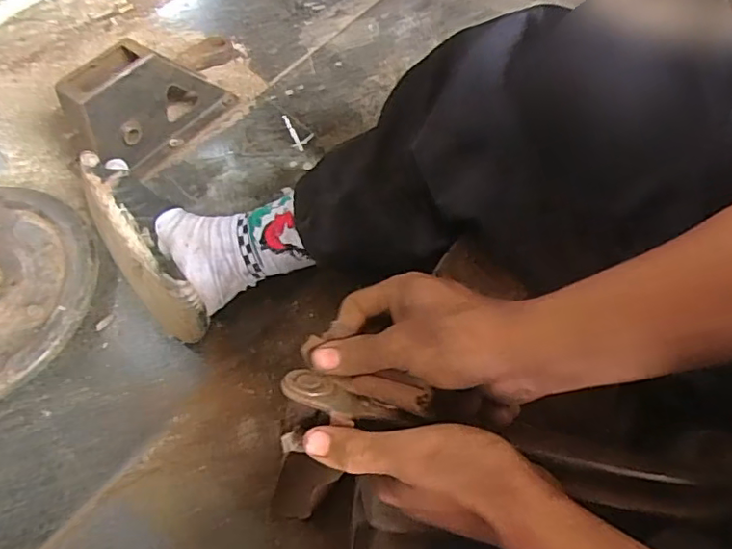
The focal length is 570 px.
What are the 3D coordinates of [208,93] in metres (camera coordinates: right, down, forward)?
(-0.226, -0.259, 0.814)

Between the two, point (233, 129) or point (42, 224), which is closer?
point (42, 224)

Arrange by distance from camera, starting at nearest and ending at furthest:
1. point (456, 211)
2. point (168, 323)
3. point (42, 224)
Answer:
point (456, 211) < point (168, 323) < point (42, 224)

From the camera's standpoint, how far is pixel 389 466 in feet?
0.97

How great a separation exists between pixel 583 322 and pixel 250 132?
0.62 meters

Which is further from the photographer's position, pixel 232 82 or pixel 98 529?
pixel 232 82

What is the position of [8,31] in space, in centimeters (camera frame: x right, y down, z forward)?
(-56.8, -38.6, 90.0)

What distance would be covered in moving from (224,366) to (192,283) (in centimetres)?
9.8

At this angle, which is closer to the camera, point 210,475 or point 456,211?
point 456,211

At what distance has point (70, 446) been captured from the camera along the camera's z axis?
1.891 ft

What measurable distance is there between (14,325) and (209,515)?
302 mm

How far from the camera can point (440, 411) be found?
1.149 ft

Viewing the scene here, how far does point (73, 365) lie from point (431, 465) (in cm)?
48.9

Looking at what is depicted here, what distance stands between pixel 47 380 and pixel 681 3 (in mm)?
1064

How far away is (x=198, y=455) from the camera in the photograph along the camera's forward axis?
0.58 meters

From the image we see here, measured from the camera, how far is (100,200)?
0.62m

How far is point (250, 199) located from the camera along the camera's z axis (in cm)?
74.6

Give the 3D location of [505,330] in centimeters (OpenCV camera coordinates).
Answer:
(7.5, 3.0, 30.4)

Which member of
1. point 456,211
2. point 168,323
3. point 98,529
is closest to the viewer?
point 456,211

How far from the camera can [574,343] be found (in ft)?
0.98

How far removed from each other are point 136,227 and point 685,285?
0.53 meters

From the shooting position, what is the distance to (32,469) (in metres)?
0.56

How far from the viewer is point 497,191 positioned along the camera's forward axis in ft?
1.44
